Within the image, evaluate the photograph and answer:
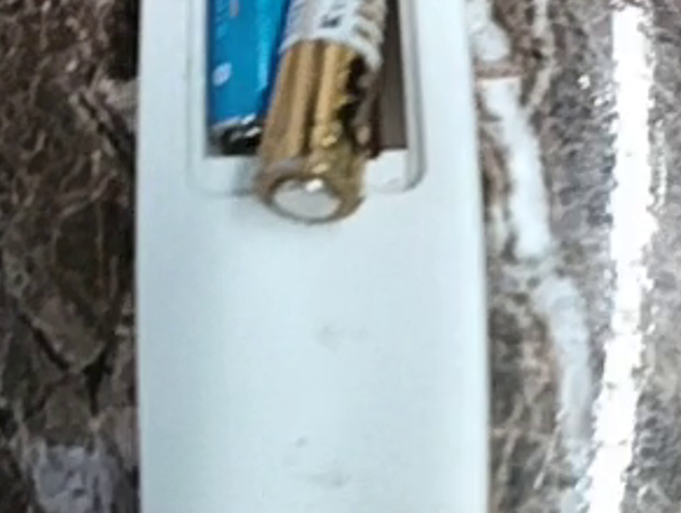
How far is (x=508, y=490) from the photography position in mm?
96

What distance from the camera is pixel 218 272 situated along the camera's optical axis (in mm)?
79

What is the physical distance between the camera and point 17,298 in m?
0.100

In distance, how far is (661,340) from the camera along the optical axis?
0.321 feet

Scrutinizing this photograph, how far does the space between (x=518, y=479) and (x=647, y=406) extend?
19 millimetres

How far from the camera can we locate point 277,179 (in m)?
0.073

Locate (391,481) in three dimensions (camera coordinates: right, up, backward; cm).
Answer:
(0.5, -2.2, -7.6)

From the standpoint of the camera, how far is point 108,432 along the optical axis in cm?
9.7

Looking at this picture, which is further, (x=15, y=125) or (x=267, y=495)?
(x=15, y=125)

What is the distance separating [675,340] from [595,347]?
0.44 inches

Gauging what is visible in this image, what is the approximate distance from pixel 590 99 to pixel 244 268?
5.4 cm

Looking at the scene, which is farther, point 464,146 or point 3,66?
point 3,66

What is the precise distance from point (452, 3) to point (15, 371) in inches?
2.78

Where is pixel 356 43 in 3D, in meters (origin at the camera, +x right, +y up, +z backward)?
(0.002, 0.021, -0.077)

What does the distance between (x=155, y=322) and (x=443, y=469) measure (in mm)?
32

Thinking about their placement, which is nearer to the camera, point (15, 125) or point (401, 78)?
point (401, 78)

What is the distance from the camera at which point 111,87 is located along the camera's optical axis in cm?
10.4

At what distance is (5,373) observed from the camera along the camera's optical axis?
0.099 meters

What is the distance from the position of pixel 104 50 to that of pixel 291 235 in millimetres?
46

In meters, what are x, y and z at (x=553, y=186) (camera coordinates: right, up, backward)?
(0.027, 0.009, -0.101)

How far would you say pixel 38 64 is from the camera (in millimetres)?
105
